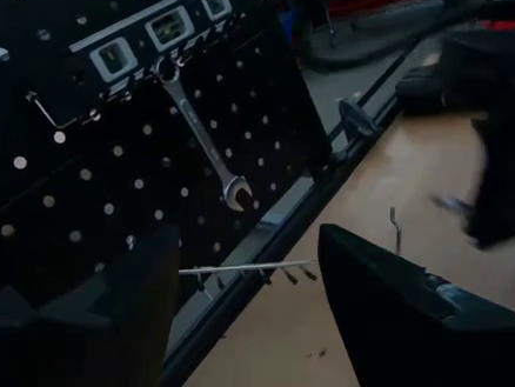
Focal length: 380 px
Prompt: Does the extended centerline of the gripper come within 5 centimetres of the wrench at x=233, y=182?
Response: no

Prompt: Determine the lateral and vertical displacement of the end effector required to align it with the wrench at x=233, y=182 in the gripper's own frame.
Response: right 3 millimetres / down 76 millimetres

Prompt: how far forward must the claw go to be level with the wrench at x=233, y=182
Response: 253 millimetres

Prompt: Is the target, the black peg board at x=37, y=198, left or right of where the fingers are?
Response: left

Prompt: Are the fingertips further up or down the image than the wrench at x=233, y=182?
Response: down

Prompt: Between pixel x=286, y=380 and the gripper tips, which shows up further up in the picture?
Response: the gripper tips

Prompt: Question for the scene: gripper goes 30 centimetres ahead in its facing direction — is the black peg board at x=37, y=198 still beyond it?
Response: no

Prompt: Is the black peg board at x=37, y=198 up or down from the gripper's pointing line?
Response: down

